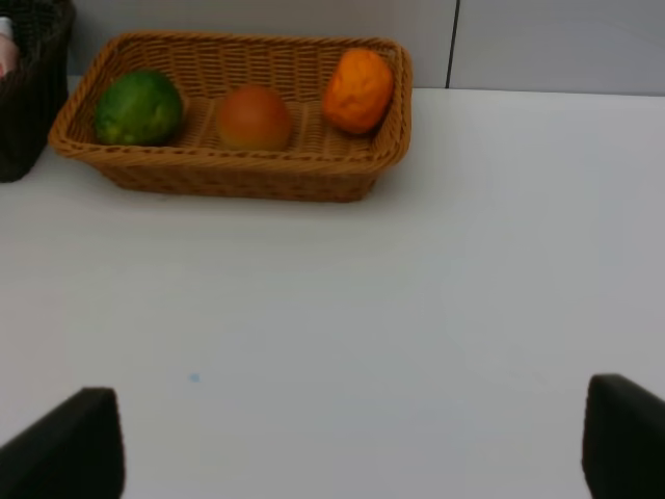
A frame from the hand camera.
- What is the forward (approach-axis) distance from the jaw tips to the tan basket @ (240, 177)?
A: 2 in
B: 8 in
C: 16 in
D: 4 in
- C: 16 in
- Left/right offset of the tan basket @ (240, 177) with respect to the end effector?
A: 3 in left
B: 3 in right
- A: 3 in left
